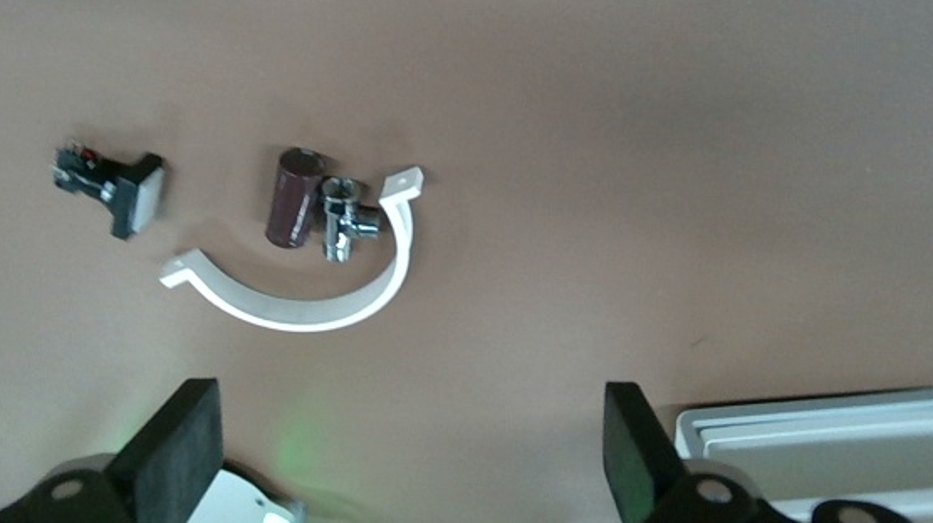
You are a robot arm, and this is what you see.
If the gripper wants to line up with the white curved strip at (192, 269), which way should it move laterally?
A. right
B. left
B.
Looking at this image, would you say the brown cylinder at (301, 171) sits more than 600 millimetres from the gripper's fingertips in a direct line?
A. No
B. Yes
A.
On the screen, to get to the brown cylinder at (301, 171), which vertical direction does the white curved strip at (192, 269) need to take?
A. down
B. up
B.
